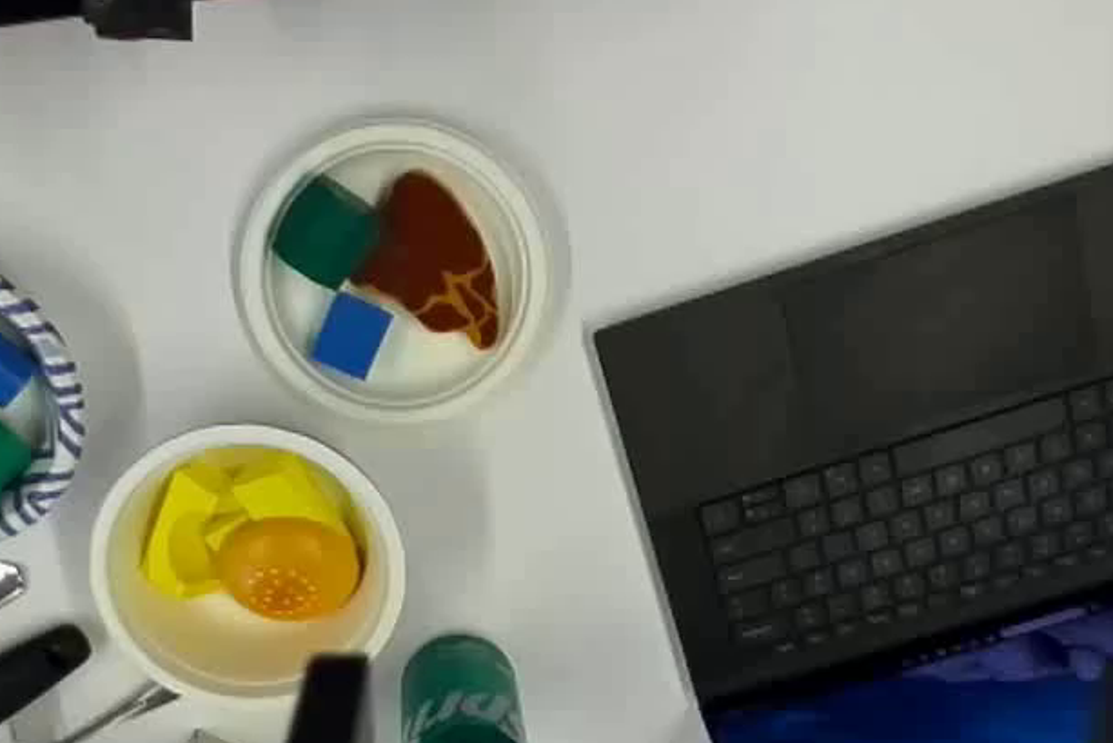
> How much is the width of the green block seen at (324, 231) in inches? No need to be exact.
The width of the green block seen at (324, 231) is 2 inches.
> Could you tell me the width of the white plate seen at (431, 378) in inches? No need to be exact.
The white plate seen at (431, 378) has a width of 6 inches.
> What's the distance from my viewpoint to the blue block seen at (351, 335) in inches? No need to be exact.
Relative to the camera, the blue block seen at (351, 335) sits at a depth of 26 inches.
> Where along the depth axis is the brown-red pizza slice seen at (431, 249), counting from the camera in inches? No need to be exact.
The brown-red pizza slice seen at (431, 249) appears at a camera distance of 26 inches.
